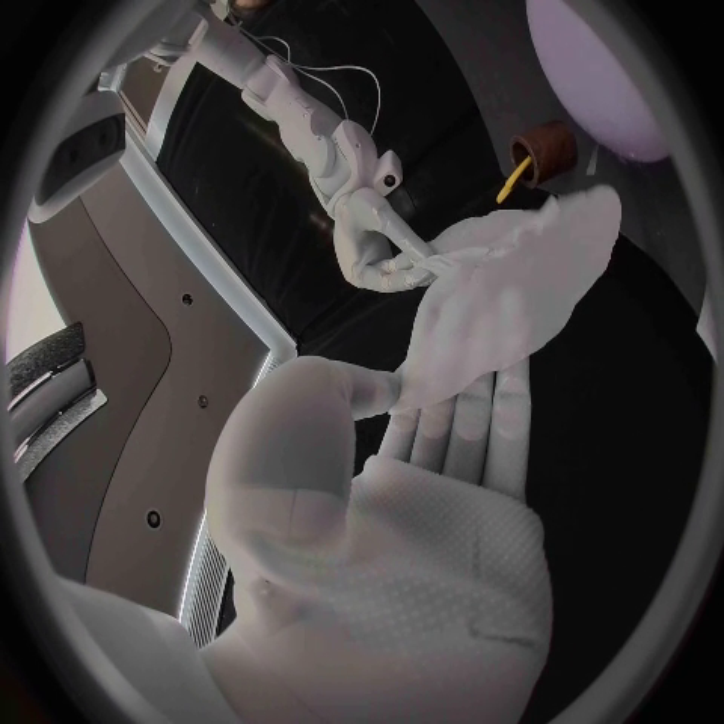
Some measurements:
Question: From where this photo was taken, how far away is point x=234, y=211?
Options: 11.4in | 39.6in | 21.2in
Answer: 39.6in

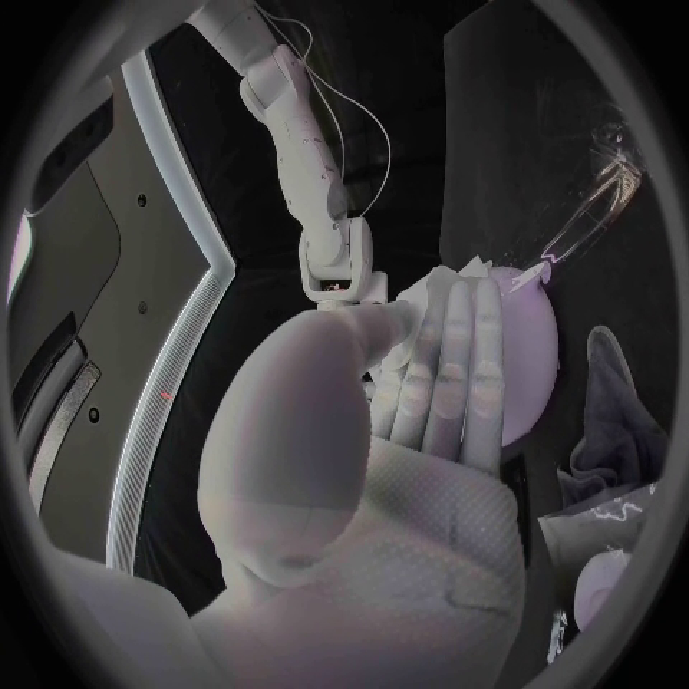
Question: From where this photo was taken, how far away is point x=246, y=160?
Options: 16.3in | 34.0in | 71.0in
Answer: 34.0in

